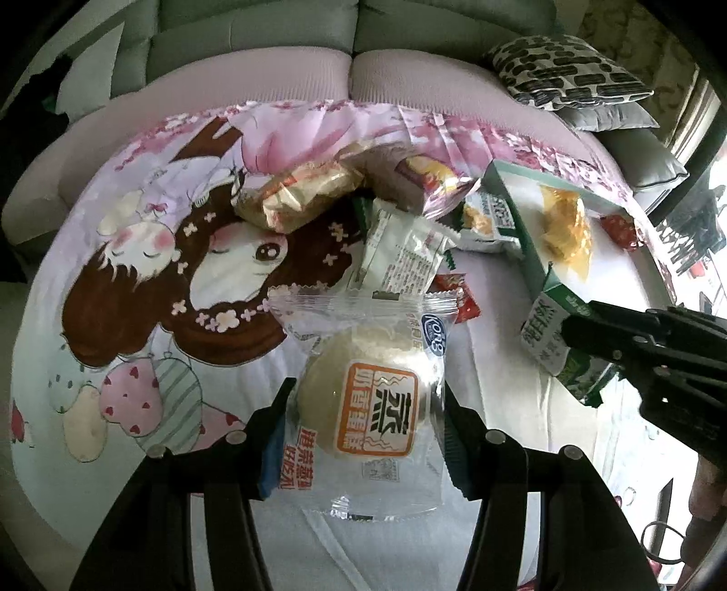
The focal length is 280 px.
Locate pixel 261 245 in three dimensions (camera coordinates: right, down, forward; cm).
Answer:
(-7.9, -5.3, 20.4)

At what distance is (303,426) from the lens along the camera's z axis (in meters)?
0.084

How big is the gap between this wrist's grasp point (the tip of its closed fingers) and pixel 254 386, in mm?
74

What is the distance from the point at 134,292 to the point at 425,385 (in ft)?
0.747

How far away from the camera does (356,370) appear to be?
85 millimetres

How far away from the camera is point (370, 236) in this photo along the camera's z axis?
0.170m

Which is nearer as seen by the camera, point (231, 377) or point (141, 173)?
point (231, 377)

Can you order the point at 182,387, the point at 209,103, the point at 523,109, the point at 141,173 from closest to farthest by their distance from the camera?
1. the point at 182,387
2. the point at 141,173
3. the point at 209,103
4. the point at 523,109

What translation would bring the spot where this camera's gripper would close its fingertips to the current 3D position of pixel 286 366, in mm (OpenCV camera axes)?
(-47, -1, 38)

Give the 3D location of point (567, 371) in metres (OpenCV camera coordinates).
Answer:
(0.132, 0.038, 0.141)

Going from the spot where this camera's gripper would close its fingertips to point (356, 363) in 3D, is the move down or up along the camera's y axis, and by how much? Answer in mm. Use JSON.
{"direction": "up", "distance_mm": 19}

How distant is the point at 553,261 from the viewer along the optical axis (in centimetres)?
22.8

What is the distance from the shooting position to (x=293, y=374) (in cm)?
16.7

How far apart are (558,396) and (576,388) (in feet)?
0.137

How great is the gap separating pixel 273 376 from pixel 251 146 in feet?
0.815

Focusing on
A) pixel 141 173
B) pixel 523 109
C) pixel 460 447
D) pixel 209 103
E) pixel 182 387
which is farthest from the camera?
pixel 523 109

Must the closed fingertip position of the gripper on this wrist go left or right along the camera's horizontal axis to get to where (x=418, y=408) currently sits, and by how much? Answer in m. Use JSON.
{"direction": "right", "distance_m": 0.019}

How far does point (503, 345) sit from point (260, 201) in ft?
0.673

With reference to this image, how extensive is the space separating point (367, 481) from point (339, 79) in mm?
675

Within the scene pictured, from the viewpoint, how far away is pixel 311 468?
78 millimetres

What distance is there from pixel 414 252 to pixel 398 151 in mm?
83

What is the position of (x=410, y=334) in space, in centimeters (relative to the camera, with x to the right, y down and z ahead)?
(1.7, 0.8, 9.9)

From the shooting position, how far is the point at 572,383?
140 mm

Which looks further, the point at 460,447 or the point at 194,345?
the point at 194,345

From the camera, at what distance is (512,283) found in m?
0.213

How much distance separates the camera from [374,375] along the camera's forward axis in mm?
86

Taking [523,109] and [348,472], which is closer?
[348,472]
